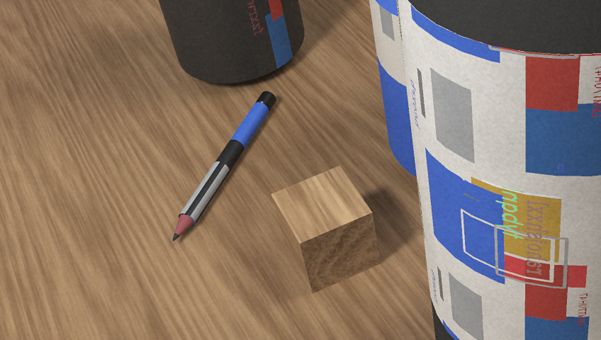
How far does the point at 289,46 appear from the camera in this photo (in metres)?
0.415

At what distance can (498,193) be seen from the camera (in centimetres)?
19.4

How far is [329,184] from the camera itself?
32.4 centimetres

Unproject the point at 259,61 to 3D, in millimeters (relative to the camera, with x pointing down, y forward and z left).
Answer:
(-50, 408, 19)

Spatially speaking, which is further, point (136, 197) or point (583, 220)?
point (136, 197)

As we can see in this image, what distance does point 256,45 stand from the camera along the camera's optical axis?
40.2cm

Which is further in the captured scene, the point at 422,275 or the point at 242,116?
the point at 242,116

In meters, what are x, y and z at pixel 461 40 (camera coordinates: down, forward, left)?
(-0.025, 0.172, -0.031)

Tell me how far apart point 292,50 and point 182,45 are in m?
0.051

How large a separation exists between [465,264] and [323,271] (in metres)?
0.104

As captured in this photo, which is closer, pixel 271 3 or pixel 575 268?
pixel 575 268

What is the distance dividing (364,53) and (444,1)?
25.4cm

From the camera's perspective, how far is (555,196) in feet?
0.616

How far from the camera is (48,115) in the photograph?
1.410 feet

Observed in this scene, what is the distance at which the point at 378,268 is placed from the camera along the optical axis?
1.075 ft

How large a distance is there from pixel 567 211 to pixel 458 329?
0.068 meters

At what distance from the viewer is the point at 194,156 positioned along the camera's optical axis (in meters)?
0.390
